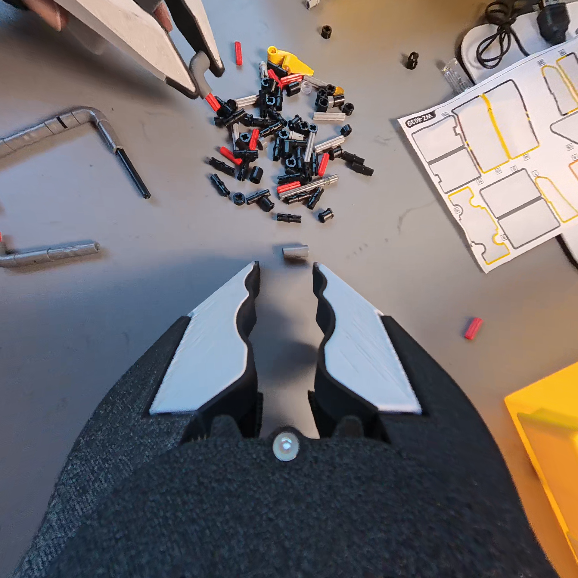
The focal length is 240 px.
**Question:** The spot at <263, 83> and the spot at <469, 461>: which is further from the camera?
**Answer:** the spot at <263, 83>

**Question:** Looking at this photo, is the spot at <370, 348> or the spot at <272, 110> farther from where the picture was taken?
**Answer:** the spot at <272, 110>

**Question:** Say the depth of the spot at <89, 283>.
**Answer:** 144 mm

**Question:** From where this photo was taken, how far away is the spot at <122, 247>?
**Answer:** 149 mm

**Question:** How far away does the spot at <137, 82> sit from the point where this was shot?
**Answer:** 166 mm

